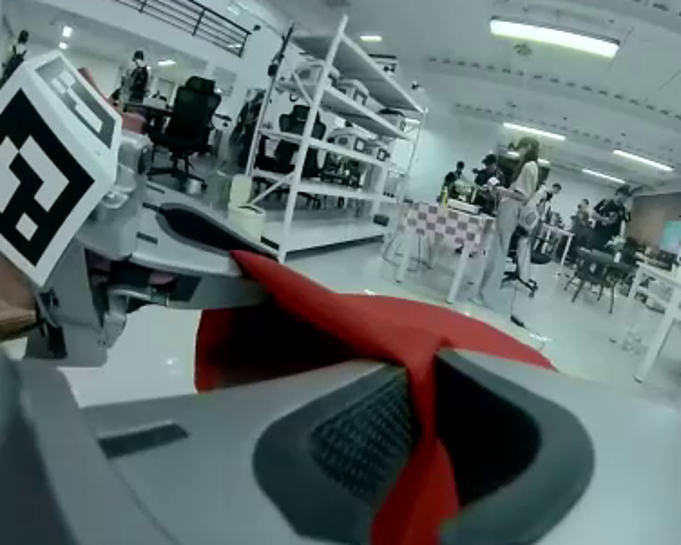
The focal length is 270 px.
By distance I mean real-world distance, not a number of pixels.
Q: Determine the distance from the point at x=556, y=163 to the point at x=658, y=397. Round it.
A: Estimated: 408 cm.
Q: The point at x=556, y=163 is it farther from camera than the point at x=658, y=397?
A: yes
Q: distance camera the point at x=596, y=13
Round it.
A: Estimated at 105 cm.
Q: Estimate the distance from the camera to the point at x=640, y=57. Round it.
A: It's about 116 cm away.
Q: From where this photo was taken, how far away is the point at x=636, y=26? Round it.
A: 86 cm, roughly.
